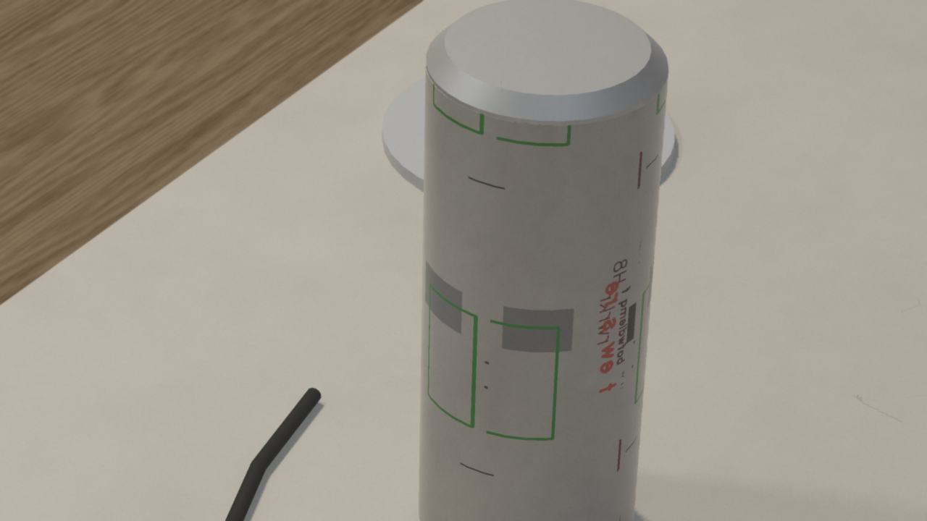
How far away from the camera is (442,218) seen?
0.54 m

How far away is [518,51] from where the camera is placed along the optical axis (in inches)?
20.70

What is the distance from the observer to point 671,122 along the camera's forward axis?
763 millimetres

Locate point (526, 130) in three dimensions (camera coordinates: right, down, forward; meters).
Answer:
(0.013, -0.027, 0.510)

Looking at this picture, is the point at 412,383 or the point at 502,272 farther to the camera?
the point at 412,383

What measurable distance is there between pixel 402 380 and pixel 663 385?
0.07m

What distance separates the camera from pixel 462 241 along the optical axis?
1.748ft

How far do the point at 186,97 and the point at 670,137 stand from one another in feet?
4.79

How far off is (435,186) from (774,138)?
0.831 ft

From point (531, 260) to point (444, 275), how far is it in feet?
0.08

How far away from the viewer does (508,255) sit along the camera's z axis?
52.8 centimetres

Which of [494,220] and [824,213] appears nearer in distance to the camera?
[494,220]

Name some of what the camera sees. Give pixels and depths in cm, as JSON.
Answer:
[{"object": "can", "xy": [537, 261], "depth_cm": 52.8}]

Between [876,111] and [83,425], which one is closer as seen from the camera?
[83,425]

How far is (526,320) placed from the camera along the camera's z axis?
53.6cm

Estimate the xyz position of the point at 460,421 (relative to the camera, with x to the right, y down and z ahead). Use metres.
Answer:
(-0.001, 0.037, 0.559)

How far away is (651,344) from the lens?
26.31 inches

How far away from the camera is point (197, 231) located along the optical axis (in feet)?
2.33
